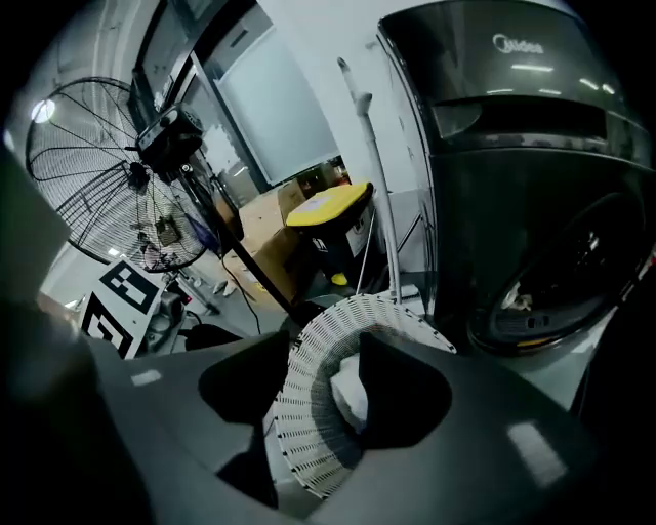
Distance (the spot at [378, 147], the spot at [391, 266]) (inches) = 24
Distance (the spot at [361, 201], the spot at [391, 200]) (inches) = 5
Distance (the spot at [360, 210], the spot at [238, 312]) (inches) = 53
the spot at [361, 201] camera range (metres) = 0.71
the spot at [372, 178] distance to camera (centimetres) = 77
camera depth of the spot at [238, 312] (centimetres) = 129
